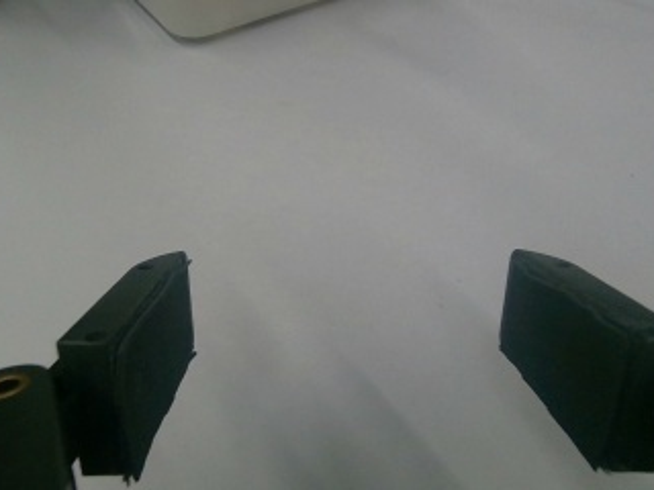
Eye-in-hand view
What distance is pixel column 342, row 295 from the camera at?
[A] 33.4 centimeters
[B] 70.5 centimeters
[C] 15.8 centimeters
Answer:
C
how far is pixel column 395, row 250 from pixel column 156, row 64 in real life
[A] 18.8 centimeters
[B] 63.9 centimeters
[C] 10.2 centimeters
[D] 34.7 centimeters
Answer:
A
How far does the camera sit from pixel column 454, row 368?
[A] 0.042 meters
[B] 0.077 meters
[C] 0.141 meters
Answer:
C
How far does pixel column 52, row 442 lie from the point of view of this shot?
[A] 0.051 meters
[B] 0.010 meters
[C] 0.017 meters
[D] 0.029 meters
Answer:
A
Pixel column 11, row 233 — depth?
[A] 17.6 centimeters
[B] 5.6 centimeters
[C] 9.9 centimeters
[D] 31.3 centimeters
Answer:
A
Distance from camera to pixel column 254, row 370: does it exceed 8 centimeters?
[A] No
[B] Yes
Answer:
B
